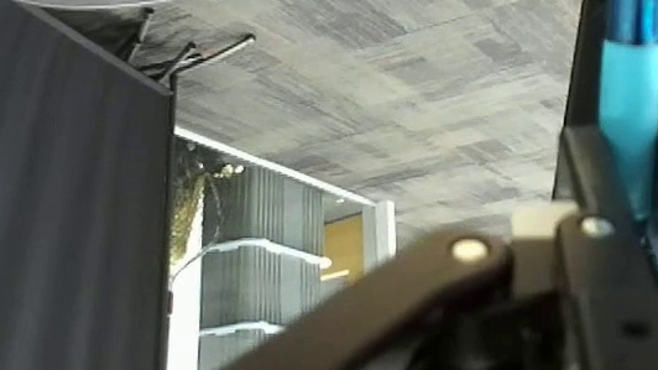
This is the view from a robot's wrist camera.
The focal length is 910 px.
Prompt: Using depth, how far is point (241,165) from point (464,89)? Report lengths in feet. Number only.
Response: 3.7

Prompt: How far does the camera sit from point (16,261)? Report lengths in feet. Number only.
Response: 7.2

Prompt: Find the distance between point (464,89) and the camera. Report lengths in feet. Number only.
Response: 9.4

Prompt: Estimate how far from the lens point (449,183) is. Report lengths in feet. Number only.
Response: 12.7

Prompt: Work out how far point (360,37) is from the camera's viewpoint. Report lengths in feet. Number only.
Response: 8.3

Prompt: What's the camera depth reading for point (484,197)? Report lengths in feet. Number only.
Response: 13.2

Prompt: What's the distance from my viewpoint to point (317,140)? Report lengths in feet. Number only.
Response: 10.9

